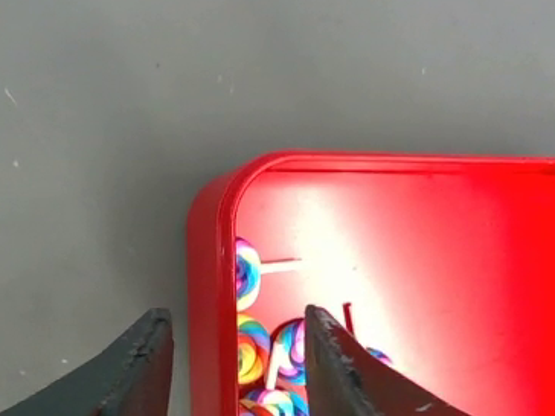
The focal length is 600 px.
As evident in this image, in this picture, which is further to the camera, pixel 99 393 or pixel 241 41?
pixel 241 41

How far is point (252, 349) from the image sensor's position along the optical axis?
211 millimetres

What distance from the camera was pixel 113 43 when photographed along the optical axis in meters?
0.216

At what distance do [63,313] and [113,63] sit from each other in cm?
9.2

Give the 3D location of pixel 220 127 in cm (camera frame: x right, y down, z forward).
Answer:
(-2.2, -3.0, 22.6)

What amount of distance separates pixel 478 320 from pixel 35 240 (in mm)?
178

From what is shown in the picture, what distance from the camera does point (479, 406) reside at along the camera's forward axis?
24.8cm

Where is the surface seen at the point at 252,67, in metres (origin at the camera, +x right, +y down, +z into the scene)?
(-0.010, -0.053, 0.231)

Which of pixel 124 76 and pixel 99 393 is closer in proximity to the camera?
pixel 99 393

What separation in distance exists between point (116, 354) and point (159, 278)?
11.0cm

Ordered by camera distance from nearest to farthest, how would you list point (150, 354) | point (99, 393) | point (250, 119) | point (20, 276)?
point (99, 393) < point (150, 354) < point (20, 276) < point (250, 119)

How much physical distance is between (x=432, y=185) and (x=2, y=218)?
165 mm

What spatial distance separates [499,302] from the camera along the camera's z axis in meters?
0.253

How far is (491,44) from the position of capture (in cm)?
26.2

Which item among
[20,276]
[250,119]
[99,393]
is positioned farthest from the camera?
[250,119]

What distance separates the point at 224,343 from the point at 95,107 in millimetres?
103

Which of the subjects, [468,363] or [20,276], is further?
[468,363]

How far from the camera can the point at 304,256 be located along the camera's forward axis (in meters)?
0.227

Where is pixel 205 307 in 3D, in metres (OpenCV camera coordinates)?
(-0.023, 0.031, 0.186)

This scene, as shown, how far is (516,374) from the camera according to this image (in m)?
0.254

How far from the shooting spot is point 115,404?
0.275 ft

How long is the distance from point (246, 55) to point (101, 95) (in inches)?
2.24

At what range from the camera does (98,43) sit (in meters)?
0.215
